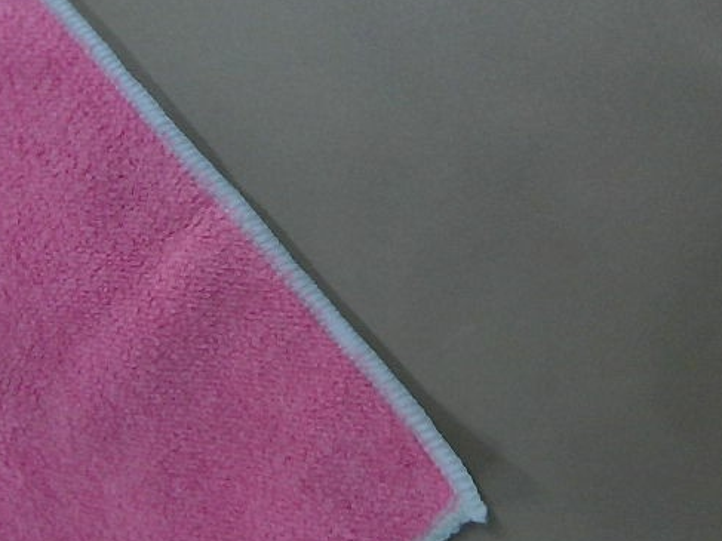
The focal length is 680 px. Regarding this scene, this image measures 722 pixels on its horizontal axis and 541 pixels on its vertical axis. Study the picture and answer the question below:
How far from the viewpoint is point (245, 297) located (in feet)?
0.653

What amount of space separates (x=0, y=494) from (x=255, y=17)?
173 millimetres

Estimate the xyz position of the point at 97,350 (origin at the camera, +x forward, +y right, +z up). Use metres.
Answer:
(0.212, -0.081, -0.025)

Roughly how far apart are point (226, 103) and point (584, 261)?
11.0 centimetres

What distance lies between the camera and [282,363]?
0.198 meters

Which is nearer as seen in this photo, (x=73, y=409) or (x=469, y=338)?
(x=469, y=338)

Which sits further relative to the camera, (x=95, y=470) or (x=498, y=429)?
(x=95, y=470)

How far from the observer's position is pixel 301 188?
7.67 inches

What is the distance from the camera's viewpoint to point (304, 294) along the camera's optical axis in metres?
0.195

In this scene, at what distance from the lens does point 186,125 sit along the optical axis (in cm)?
20.4

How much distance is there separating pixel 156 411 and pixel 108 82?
101 millimetres

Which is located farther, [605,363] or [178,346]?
[178,346]

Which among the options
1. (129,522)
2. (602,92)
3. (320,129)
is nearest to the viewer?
(602,92)

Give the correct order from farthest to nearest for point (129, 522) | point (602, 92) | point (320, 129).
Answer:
point (129, 522) > point (320, 129) > point (602, 92)

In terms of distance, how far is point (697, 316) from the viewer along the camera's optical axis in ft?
0.557

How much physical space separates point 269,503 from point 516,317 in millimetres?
90

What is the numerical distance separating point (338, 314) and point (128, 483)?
0.087 meters

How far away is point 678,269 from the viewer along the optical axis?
170mm

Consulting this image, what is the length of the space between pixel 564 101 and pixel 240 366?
117 millimetres

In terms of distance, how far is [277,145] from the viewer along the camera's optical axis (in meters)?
0.196

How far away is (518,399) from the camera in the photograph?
0.183 meters

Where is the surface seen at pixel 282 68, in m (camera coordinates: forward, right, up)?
(0.194, -0.022, 0.058)

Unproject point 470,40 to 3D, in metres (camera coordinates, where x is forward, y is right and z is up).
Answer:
(0.180, 0.029, 0.061)
